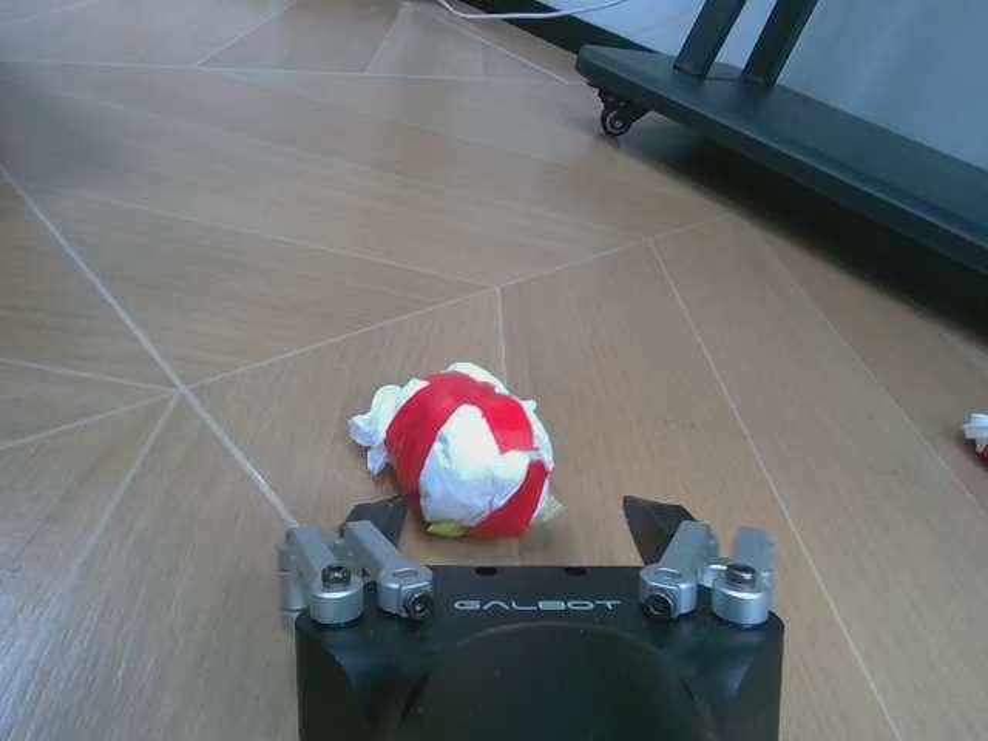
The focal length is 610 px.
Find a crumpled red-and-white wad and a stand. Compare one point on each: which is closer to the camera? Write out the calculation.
Crumpled red-and-white wad: pixel (465, 451), depth ≈ 21.1 cm
Stand: pixel (818, 136), depth ≈ 65.9 cm
Comparison: 21.1 < 65.9
Answer: crumpled red-and-white wad
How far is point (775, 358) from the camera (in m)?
0.411
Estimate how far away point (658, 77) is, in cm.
66.1
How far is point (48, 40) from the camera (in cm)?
51.2
